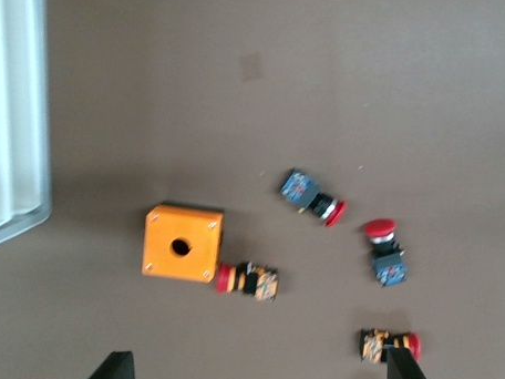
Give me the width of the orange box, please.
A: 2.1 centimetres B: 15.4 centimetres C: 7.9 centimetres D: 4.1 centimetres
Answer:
C
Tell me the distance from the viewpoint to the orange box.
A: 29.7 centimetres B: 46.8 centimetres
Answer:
B
